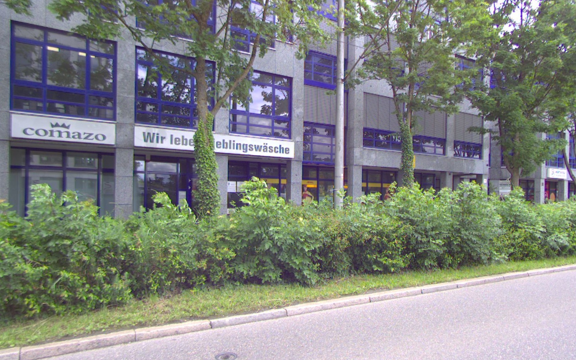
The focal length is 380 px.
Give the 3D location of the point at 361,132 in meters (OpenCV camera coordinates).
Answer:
(3.77, -2.31, 19.60)

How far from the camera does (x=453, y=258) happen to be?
815 centimetres

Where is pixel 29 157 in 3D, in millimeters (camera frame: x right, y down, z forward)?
(-10141, -829, 14727)

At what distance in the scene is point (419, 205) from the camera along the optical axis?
7650 millimetres

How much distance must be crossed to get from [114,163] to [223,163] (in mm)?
4219

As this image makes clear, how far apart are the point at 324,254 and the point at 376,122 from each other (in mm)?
15180

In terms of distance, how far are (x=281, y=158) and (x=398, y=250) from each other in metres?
11.4

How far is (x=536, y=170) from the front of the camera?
96.5 ft

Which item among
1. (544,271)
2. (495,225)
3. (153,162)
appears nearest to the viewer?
(544,271)

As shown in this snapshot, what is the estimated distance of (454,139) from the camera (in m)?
24.2

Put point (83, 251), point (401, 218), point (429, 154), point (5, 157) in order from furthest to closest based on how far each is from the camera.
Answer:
point (429, 154)
point (5, 157)
point (401, 218)
point (83, 251)

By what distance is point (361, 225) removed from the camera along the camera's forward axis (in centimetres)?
688

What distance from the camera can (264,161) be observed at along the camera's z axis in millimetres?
19847

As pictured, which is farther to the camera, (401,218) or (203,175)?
(203,175)

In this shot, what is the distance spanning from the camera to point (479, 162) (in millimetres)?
25365

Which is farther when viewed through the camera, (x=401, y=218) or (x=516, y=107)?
(x=516, y=107)

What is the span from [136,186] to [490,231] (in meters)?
14.0

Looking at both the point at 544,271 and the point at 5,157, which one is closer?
the point at 544,271

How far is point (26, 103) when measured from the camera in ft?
40.4

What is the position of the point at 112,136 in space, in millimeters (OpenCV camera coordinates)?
(-6291, -1490, 13522)

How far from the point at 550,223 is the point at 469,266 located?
12.2 feet

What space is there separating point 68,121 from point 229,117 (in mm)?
6081

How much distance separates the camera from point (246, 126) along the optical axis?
16513 mm
